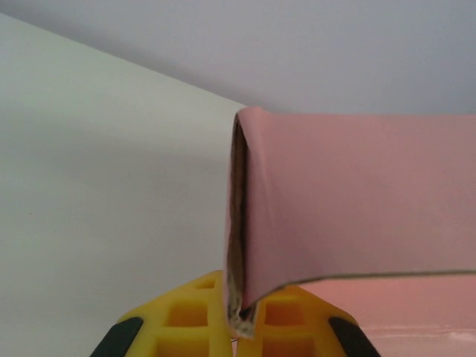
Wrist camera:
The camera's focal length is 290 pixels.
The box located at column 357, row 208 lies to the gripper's right.
